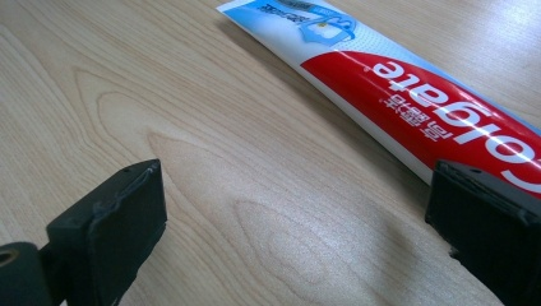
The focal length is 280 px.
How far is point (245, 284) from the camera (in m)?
0.102
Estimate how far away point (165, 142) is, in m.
0.134
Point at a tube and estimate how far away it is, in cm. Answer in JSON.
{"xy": [408, 96], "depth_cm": 10.5}
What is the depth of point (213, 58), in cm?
16.4
